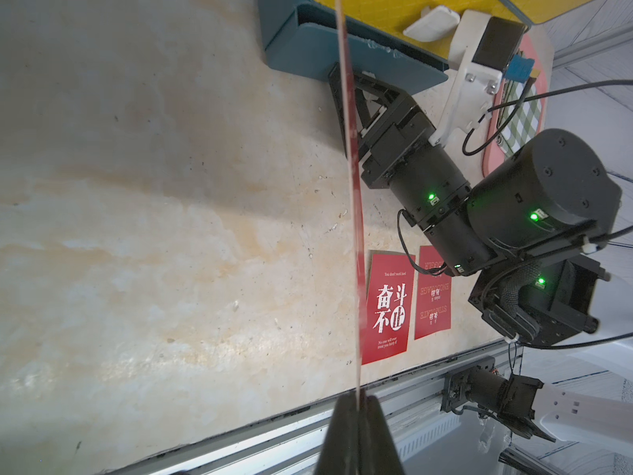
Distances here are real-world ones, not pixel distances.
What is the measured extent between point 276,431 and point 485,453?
1.956ft

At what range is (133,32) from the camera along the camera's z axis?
0.20 metres

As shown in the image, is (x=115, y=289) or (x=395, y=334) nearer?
(x=115, y=289)

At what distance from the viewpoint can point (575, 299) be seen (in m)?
0.18

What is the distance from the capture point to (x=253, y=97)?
24.6 cm

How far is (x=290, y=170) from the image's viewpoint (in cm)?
26.9

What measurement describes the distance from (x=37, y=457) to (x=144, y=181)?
18.0 cm

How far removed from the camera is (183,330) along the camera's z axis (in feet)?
0.75

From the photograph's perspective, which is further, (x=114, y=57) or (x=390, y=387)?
(x=390, y=387)

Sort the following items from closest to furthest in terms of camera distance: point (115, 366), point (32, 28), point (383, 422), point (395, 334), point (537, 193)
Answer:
1. point (383, 422)
2. point (537, 193)
3. point (32, 28)
4. point (115, 366)
5. point (395, 334)

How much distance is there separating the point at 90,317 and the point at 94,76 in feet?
0.49

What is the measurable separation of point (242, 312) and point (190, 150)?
0.444 feet

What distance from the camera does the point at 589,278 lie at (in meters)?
0.18

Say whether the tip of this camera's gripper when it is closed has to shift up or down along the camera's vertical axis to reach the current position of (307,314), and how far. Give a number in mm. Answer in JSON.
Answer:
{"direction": "down", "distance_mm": 26}

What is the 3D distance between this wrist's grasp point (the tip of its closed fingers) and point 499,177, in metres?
0.16

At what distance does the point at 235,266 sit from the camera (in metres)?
0.25

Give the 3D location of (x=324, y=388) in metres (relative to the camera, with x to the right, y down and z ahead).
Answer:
(0.011, 0.168, 0.310)

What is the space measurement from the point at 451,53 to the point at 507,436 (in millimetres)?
858

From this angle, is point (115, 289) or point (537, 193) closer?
point (537, 193)

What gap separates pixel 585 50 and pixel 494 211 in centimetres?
82.1

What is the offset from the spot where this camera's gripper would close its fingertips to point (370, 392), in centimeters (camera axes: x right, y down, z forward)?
(6.5, 14.8, 26.3)

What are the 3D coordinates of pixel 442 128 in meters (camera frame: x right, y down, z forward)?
(0.104, -0.083, 0.209)

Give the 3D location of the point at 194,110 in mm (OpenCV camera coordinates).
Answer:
(-93, -92, 223)

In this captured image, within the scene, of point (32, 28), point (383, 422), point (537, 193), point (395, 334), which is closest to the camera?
point (383, 422)

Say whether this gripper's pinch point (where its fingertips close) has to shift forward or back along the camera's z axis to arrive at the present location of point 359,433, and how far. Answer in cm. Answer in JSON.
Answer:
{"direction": "back", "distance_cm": 2.3}

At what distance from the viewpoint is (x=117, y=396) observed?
8.20 inches

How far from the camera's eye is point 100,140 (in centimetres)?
19.6
